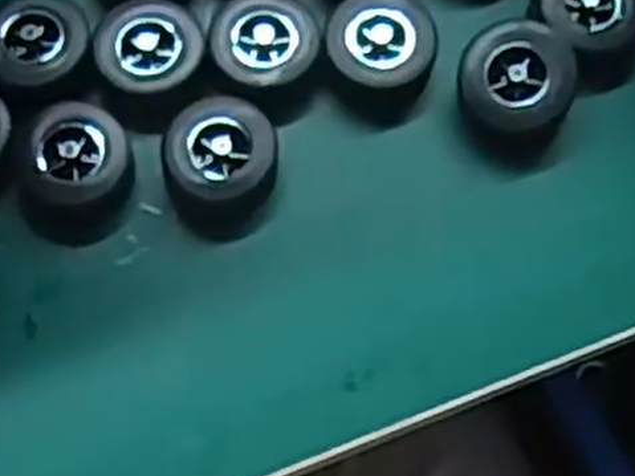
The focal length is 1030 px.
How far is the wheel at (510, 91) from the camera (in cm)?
34.0
